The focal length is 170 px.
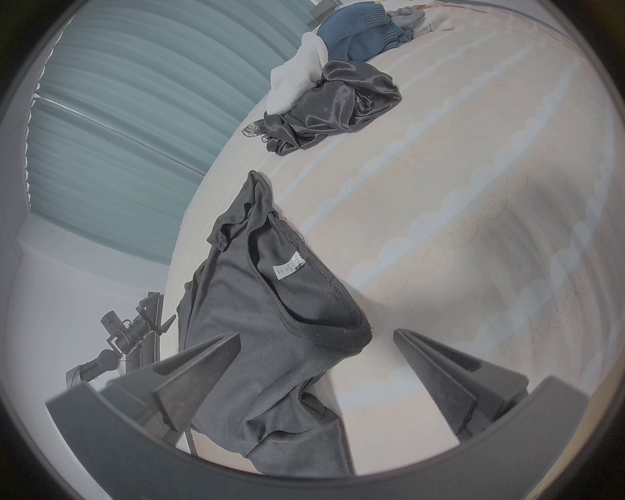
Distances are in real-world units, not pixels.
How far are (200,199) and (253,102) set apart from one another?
3.059 ft

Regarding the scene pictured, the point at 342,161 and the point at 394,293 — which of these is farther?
the point at 342,161

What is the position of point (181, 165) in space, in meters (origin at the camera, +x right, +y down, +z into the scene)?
(-1.196, -0.765, 1.199)

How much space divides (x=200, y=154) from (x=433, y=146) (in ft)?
5.661

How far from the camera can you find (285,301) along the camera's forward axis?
15.8 centimetres

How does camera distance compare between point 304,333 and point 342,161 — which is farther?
point 342,161

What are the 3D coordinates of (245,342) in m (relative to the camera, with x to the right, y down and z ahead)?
(-0.076, 0.106, 0.171)

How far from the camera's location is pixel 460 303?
2.88 inches

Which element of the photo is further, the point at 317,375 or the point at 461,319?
the point at 317,375

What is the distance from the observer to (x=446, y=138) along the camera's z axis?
9.9cm

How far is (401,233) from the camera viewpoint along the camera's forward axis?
109 millimetres

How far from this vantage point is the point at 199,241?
1.588 ft

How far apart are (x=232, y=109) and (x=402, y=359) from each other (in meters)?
1.649

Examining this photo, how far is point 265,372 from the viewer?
13.3 centimetres

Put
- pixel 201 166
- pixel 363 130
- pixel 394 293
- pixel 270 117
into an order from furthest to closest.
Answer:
1. pixel 201 166
2. pixel 270 117
3. pixel 363 130
4. pixel 394 293

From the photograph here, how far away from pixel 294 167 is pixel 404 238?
7.37 inches

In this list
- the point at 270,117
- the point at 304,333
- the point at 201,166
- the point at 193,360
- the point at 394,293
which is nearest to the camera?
the point at 193,360

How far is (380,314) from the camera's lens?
10.2 centimetres

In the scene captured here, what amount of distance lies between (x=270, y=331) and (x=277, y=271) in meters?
0.061

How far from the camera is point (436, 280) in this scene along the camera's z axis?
8.6cm

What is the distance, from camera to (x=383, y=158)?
5.32 inches

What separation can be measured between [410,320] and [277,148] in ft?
1.018

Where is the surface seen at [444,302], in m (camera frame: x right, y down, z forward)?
(0.076, 0.030, 0.079)
